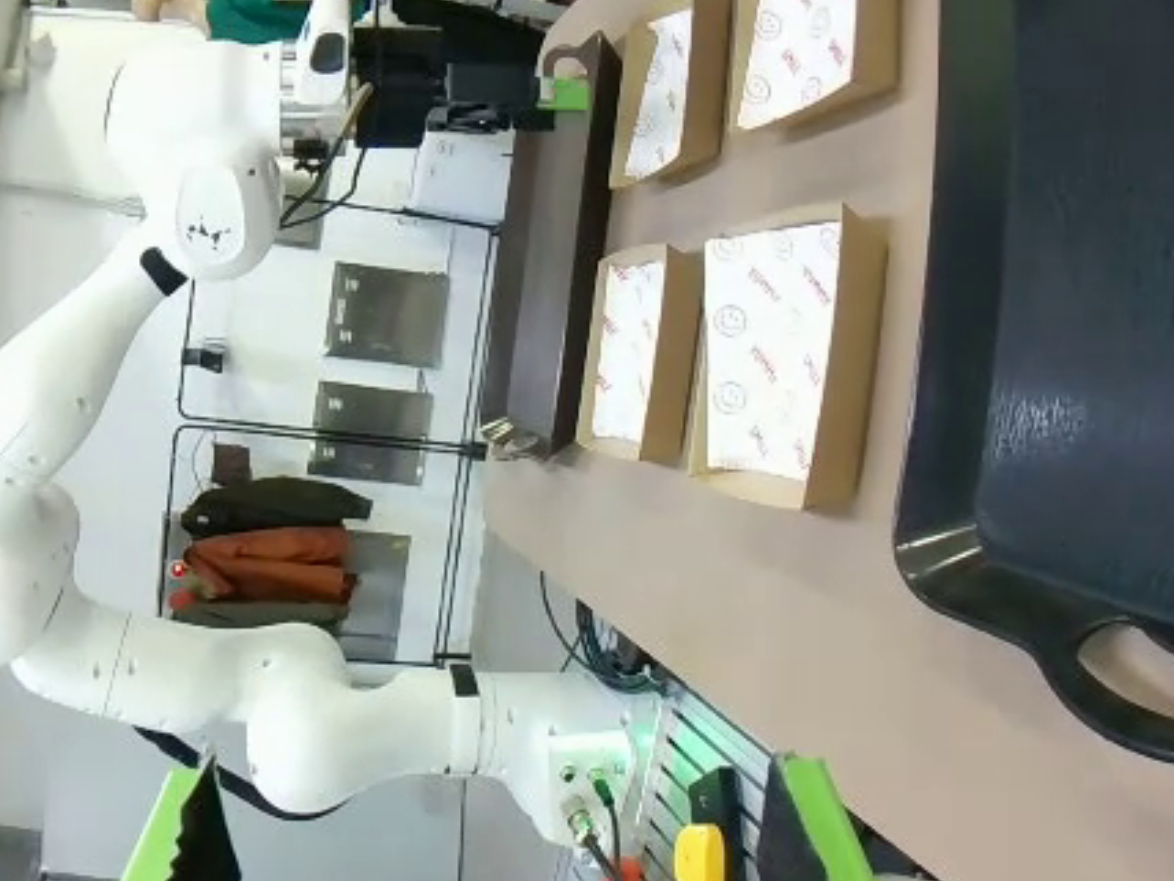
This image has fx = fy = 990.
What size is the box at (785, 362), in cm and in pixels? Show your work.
Actual size ≈ 15.1 cm
Edges: (773, 504), (799, 211)
Size in pixels = √((799 − 773)² + (504 − 211)²) = 294 px
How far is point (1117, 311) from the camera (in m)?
0.283
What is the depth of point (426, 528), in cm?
447.6
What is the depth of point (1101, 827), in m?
0.272
